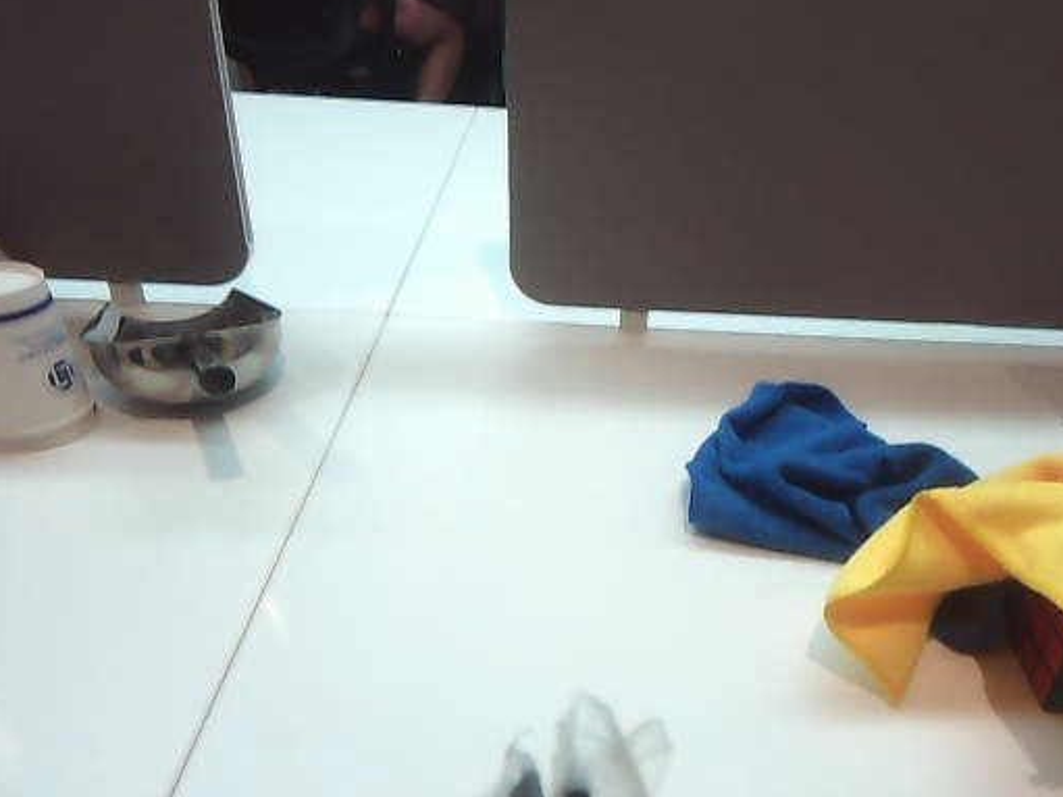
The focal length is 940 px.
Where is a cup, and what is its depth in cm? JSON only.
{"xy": [13, 354], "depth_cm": 55.0}
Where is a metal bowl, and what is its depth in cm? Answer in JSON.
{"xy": [179, 346], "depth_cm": 59.4}
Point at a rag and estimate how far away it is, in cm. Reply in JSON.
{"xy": [1059, 556], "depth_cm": 41.4}
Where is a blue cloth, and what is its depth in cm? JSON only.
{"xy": [797, 469], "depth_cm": 54.4}
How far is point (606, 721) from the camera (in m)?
0.426
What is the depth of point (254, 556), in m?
0.507
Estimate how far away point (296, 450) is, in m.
0.595
